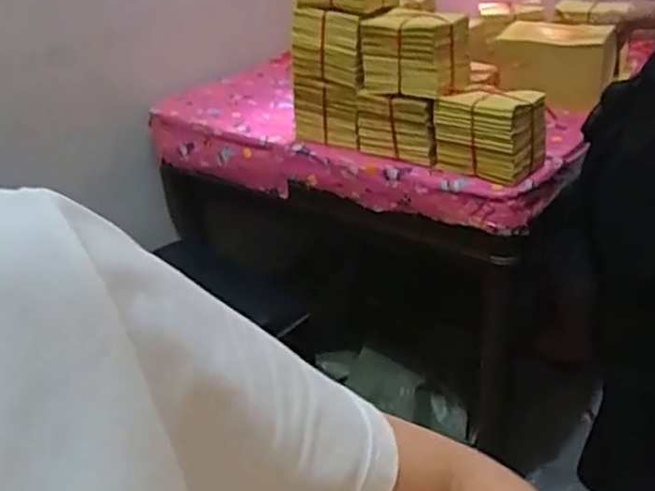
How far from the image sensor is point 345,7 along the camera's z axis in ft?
4.453

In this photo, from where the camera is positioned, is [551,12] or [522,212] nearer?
[522,212]

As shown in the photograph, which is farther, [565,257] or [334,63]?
[334,63]

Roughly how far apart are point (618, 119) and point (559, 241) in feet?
0.740

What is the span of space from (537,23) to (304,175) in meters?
0.702

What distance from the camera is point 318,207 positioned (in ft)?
5.089

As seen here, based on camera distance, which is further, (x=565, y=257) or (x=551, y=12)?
(x=551, y=12)

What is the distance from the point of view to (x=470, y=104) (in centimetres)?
125.2

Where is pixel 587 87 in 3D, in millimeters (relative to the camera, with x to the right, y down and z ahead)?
(543, -330, 1460)

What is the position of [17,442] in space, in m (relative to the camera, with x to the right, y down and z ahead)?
(-0.074, 0.048, 0.182)

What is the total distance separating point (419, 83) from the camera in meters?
1.298

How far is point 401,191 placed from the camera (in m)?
1.381

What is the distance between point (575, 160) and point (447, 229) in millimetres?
289

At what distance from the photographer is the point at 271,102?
5.972ft

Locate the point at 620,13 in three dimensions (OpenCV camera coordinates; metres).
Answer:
(0.687, -0.545, 1.636)

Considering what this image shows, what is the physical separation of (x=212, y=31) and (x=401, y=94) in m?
0.581

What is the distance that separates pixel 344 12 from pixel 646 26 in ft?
2.350

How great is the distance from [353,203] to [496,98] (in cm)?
39.1

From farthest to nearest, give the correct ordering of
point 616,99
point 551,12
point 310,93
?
point 551,12 > point 310,93 > point 616,99

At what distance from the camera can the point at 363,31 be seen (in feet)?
4.398

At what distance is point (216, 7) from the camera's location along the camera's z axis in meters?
1.673

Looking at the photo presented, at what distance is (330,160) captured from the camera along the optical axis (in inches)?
57.80

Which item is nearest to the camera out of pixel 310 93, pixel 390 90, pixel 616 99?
pixel 616 99
